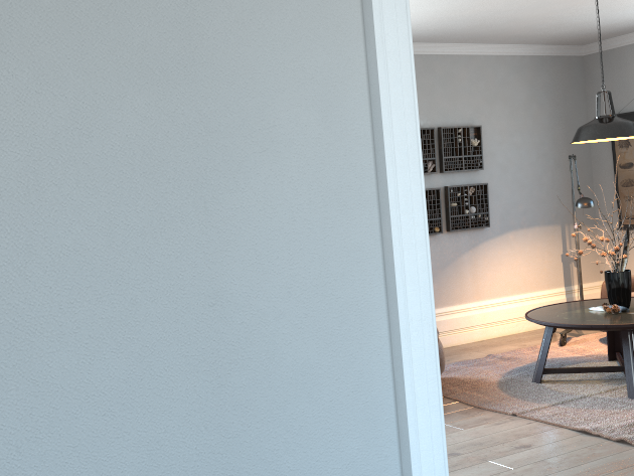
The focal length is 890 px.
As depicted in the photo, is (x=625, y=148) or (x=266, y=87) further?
(x=625, y=148)

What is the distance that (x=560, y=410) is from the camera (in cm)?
545

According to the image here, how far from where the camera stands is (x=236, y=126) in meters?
2.03

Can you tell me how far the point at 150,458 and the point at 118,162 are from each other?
2.08 ft

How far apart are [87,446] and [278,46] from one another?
980 millimetres

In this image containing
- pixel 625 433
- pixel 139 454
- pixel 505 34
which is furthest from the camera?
pixel 505 34

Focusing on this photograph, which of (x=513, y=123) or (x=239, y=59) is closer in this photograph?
(x=239, y=59)

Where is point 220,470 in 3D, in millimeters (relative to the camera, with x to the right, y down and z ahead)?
(-214, 518, 2009)

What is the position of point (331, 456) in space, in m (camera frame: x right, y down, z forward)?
(0.04, 0.52, 2.14)

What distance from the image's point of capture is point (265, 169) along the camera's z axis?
206 cm

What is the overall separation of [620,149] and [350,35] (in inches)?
276

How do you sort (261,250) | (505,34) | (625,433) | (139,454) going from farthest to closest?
(505,34) > (625,433) > (261,250) > (139,454)

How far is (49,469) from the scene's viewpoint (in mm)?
1831

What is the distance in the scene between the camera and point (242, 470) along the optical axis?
203cm

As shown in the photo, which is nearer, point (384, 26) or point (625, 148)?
point (384, 26)

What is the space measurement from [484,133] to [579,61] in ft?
4.81

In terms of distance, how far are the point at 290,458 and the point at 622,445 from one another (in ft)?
10.2

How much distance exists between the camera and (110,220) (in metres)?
1.89

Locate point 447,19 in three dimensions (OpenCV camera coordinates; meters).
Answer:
(1.02, -1.70, 6.89)

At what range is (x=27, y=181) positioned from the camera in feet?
5.94

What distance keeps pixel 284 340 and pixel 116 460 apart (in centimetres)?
45

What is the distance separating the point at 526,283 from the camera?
855cm

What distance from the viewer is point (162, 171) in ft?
6.38
